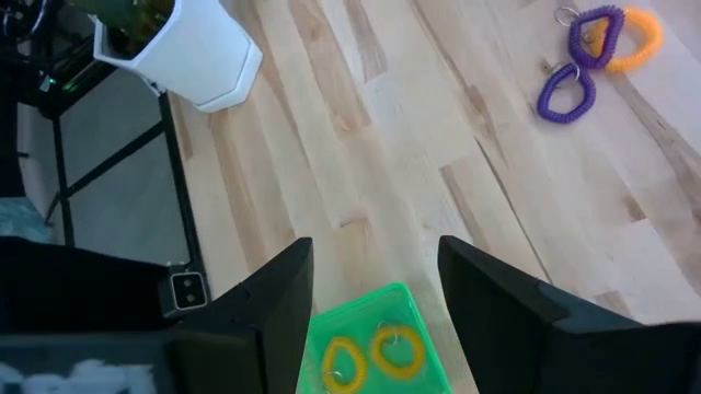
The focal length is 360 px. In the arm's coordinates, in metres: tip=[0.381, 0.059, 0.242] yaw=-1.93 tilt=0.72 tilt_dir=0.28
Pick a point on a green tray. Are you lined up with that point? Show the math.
Green tray: at (386, 305)
Spot straight below the gripper: (485, 263)
Offset right in the image: about -0.093 m
Offset up in the image: about -0.040 m
Image right, in the arm's axes = (cos(yaw), sin(yaw)) = (cos(-1.93), sin(-1.93)) = (-0.352, -0.936)
Image up, in the arm's axes = (-sin(yaw), cos(yaw)) = (0.936, -0.352)
Move = offset right * image right + offset up * image up = -0.093 * (-0.352, -0.936) + (-0.040) * (0.936, -0.352) = (-0.005, 0.101) m
New position = tip + move = (0.381, 0.059) + (-0.005, 0.101) = (0.376, 0.160) m
Length of the move = sqrt((-0.005)^2 + 0.101^2) = 0.101 m
Lined up (within 0.02 m)? 0.101 >= 0.02, so no
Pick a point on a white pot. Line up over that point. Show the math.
White pot: at (200, 58)
Spot straight below the gripper: (485, 263)
Offset right in the image: about -0.274 m
Offset up in the image: about 0.225 m
Image right, in the arm's axes = (cos(yaw), sin(yaw)) = (cos(-1.93), sin(-1.93)) = (-0.352, -0.936)
Image up, in the arm's axes = (-sin(yaw), cos(yaw)) = (0.936, -0.352)
Move = offset right * image right + offset up * image up = -0.274 * (-0.352, -0.936) + 0.225 * (0.936, -0.352) = (0.307, 0.177) m
New position = tip + move = (0.381, 0.059) + (0.307, 0.177) = (0.688, 0.236) m
Length of the move = sqrt(0.307^2 + 0.177^2) = 0.354 m
Lined up before the move (within 0.02 m)? 0.354 >= 0.02, so no
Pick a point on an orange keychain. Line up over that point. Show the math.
Orange keychain: at (639, 16)
Spot straight below the gripper: (485, 263)
Offset right in the image: about 0.139 m
Offset up in the image: about 0.208 m
Image right, in the arm's axes = (cos(yaw), sin(yaw)) = (cos(-1.93), sin(-1.93)) = (-0.352, -0.936)
Image up, in the arm's axes = (-sin(yaw), cos(yaw)) = (0.936, -0.352)
Move = offset right * image right + offset up * image up = 0.139 * (-0.352, -0.936) + 0.208 * (0.936, -0.352) = (0.146, -0.203) m
New position = tip + move = (0.381, 0.059) + (0.146, -0.203) = (0.527, -0.144) m
Length of the move = sqrt(0.146^2 + (-0.203)^2) = 0.250 m
Lined up before the move (within 0.02 m)? 0.250 >= 0.02, so no
